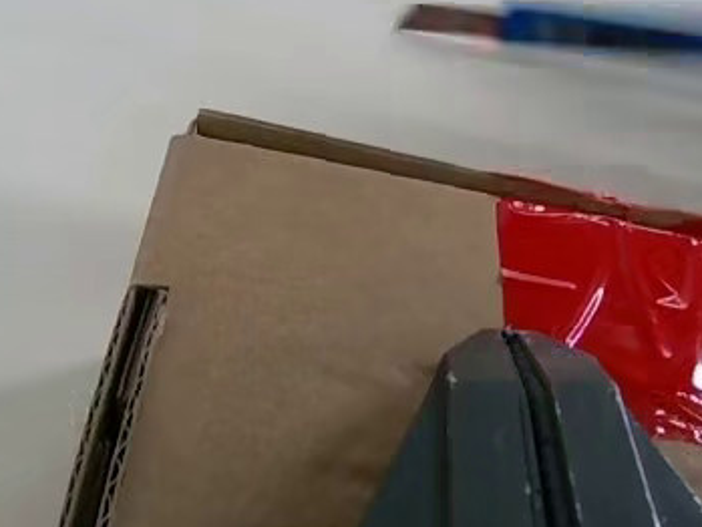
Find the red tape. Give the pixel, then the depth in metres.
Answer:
[646,316], 0.111 metres

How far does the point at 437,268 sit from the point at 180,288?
3.5 centimetres

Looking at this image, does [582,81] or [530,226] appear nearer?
[530,226]

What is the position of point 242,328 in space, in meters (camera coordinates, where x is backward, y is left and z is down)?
(-0.101, 0.013, 0.008)

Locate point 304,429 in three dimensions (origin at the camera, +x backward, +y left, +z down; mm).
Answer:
(-93, 5, 19)

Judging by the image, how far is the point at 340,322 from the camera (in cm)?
10.4

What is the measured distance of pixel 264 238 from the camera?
0.361 ft

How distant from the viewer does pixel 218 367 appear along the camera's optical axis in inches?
3.82

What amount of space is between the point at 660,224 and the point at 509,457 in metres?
0.069

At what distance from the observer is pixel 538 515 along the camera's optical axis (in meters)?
0.061

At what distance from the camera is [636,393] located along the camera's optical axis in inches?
4.08

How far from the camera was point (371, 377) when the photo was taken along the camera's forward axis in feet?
0.325

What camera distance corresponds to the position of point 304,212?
11.3cm

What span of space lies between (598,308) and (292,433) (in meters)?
0.048

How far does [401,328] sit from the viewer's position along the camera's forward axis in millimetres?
105

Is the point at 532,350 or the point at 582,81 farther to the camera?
the point at 582,81

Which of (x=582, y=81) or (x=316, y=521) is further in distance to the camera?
(x=582, y=81)
